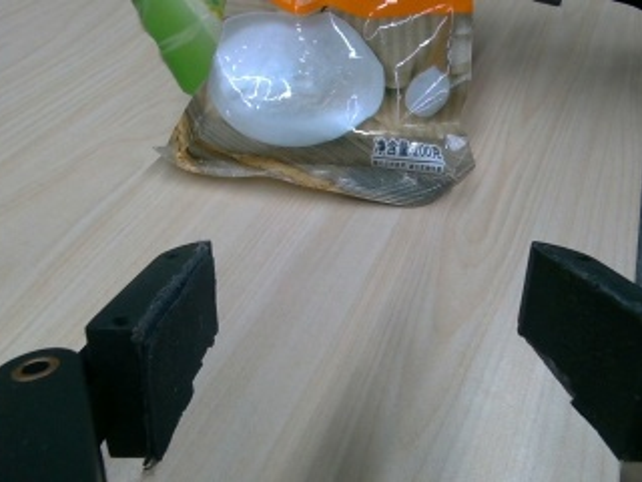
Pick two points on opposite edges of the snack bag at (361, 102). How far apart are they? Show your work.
True size ~ 13.5 cm
Endpoints: (191, 102), (464, 102)
Apparent size = 464 - 191 = 273 px
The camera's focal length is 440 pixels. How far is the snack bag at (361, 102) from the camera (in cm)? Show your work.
Distance = focal length * true size / apparent size = 440 * 13.5 / 273 = 21.8 cm
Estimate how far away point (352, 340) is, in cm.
16.8
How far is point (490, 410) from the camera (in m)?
0.155
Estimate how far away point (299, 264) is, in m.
0.187
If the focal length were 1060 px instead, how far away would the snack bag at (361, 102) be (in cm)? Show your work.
Distance = focal length * true size / apparent size = 1060 * 13.5 / 273 = 52.4 cm
